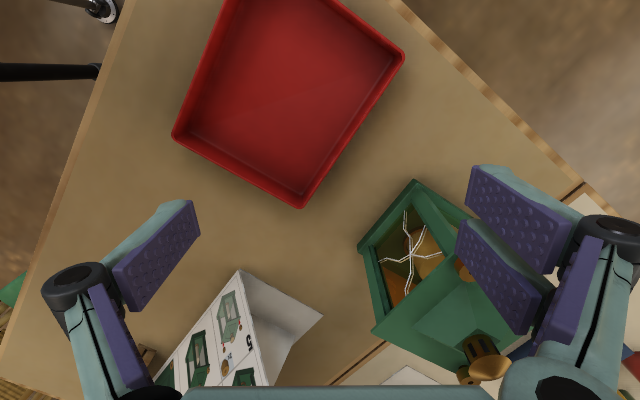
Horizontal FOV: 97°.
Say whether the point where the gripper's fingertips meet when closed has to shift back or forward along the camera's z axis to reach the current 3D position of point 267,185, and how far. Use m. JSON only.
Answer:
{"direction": "forward", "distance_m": 0.281}

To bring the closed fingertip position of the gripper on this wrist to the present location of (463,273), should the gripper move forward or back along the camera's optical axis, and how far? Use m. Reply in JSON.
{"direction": "forward", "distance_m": 0.139}

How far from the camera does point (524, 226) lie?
88 millimetres

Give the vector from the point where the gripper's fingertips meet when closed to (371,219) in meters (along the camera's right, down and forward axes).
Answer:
(0.081, 0.026, 0.339)

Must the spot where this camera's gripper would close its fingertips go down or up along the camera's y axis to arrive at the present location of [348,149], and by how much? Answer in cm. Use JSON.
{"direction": "up", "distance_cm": 8.0}

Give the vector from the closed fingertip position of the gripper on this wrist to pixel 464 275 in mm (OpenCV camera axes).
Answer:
(134, 65, 140)

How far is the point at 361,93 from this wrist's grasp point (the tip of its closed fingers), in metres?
0.29

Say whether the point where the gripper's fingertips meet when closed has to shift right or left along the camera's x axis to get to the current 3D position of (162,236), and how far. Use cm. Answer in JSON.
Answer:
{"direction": "left", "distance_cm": 6.1}

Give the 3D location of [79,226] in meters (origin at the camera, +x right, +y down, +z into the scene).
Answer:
(-0.407, 0.045, 0.482)

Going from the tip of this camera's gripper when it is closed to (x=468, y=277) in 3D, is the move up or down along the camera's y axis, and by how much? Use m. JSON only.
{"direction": "down", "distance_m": 0.067}

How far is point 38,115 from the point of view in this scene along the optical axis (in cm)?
123.8

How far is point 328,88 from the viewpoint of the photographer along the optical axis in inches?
14.87

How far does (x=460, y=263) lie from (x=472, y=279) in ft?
0.07

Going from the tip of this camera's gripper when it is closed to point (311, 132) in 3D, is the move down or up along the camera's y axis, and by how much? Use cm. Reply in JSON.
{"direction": "up", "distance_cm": 10.2}

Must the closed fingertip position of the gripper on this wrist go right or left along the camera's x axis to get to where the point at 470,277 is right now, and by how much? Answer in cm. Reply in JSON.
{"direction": "right", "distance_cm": 14.0}

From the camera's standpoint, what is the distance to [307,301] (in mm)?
550

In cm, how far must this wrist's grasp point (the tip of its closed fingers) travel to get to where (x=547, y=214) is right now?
7.8

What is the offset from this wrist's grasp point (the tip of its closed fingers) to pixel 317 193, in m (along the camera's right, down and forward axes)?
(-0.008, -0.017, 0.319)
